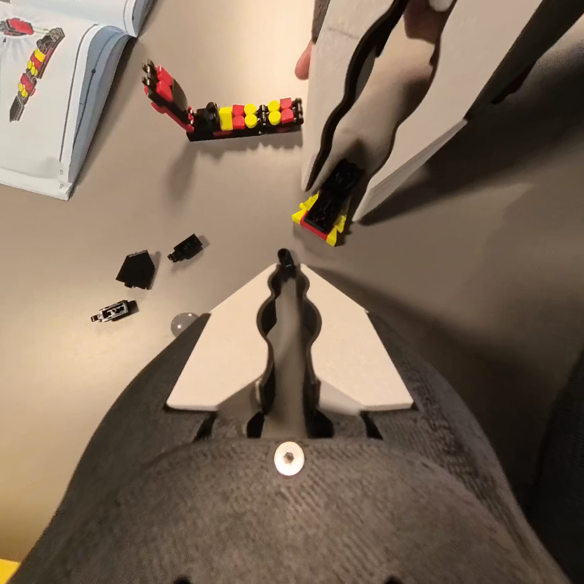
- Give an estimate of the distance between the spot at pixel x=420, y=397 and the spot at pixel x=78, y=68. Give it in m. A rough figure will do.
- 0.26 meters.
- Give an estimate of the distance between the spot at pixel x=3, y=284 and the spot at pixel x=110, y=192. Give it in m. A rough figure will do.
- 0.09 meters.
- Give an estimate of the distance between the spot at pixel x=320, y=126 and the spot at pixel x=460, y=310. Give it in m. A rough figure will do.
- 0.13 meters.
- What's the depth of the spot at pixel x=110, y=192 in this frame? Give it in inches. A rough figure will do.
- 7 inches.
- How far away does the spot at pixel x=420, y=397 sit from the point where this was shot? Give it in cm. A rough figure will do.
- 7 centimeters.
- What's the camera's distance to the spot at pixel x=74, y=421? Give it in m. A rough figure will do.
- 0.14 meters.
